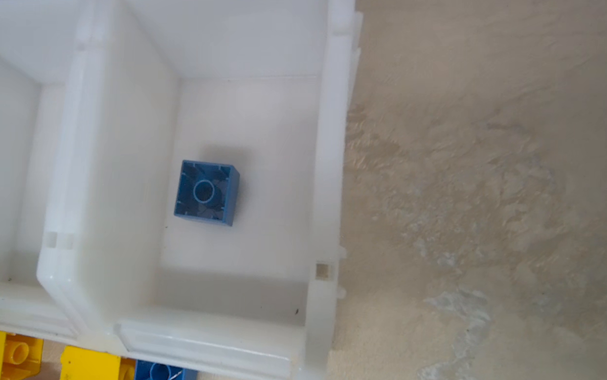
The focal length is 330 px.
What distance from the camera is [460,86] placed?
219 mm

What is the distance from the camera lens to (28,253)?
20.7 centimetres

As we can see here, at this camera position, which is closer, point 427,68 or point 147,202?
point 147,202

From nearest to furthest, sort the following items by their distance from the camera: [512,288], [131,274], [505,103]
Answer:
[131,274], [512,288], [505,103]

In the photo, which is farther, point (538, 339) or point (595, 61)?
point (595, 61)

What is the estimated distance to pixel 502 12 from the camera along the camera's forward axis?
0.228 metres

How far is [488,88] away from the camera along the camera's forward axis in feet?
0.716

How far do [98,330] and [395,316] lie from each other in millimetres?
163

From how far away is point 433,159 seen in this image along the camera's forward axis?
211 mm

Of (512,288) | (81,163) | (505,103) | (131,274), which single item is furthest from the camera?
(505,103)

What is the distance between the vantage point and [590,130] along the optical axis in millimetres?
210

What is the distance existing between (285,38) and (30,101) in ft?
0.656

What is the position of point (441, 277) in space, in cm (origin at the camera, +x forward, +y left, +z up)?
(19.6, -7.4, -4.6)

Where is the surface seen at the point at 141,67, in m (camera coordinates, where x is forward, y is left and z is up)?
(0.179, 0.091, 0.064)

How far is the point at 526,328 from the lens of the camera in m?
0.190

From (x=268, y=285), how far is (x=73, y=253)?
10.9 cm

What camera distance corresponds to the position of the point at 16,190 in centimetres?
21.1

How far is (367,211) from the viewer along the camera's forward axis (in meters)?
0.206

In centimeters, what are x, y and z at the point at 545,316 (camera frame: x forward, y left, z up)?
(19.1, -12.1, -6.2)

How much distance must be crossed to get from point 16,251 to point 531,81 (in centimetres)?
35.0

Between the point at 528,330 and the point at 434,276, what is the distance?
0.049m

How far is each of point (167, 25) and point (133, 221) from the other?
0.104 m

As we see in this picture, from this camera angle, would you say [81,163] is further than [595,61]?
No
